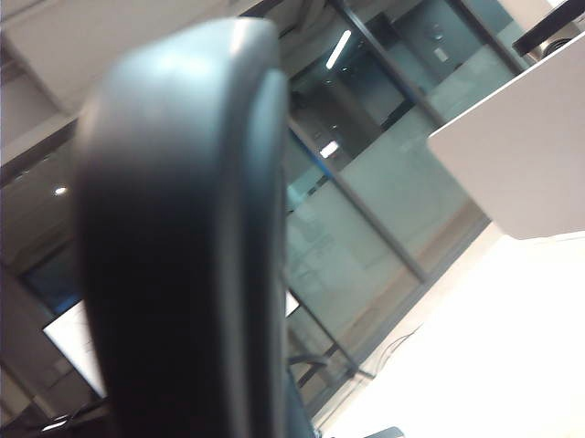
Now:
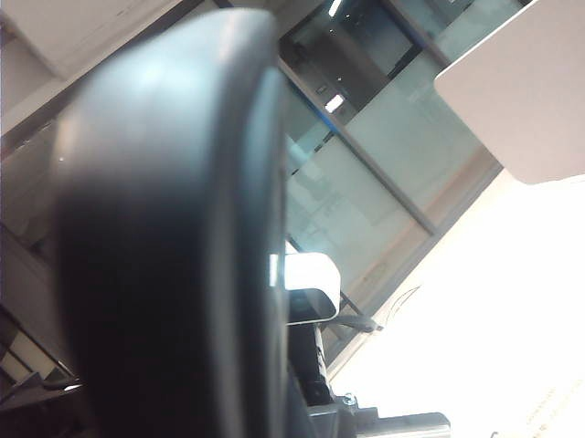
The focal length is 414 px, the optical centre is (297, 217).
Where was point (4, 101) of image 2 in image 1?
[7, 133]
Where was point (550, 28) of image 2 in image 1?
[536, 99]
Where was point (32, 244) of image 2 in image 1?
[20, 274]
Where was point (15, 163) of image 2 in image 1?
[12, 193]
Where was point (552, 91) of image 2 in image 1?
[538, 155]
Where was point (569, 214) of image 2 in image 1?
[555, 271]
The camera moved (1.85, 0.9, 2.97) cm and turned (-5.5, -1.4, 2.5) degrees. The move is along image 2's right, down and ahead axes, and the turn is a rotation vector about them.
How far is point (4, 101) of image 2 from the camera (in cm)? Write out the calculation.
In image 1: (7, 133)
Lens distortion: small
With the camera's turn undone = (7, 133) rotated by (5.5, 1.4, -2.5) degrees = (11, 105)
Shift in x = 11 - 4 = 7 px, too small to triangulate
Depth ≈ 199.0 cm
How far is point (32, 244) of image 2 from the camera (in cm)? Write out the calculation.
In image 1: (20, 274)
Lens distortion: small
With the camera's turn undone = (20, 274) rotated by (5.5, 1.4, -2.5) degrees = (39, 245)
Shift in x = 39 - 32 = 7 px, too small to triangulate
Depth ≈ 241.0 cm
